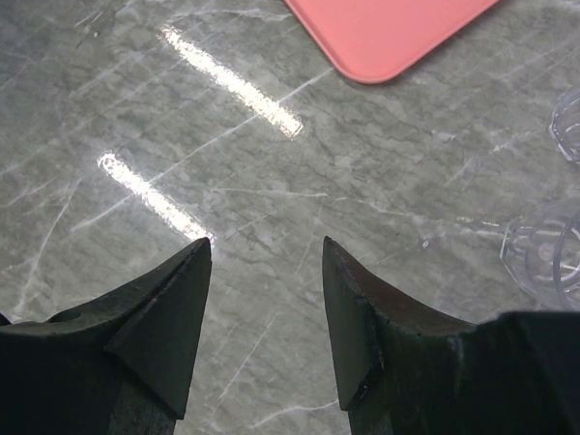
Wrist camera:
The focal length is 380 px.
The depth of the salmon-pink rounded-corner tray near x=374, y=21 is 292 millimetres.
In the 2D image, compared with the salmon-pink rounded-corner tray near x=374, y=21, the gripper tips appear lower.
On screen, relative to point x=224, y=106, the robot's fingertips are lower.
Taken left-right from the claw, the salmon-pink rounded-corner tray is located 78 millimetres right.
